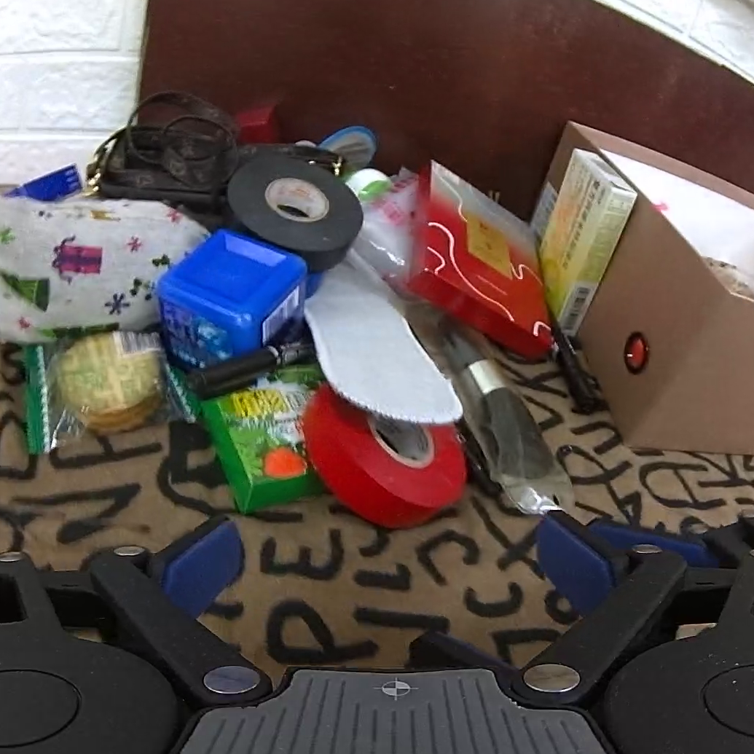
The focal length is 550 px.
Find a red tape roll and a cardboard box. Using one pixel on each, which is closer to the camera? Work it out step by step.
Red tape roll: pixel (395, 473), depth ~ 21.0 cm
Cardboard box: pixel (698, 367), depth ~ 26.2 cm
Compare the depths: 21.0 < 26.2
Closer to the camera: red tape roll
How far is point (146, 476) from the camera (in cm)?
21.1
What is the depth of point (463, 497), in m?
0.244
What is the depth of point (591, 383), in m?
0.346
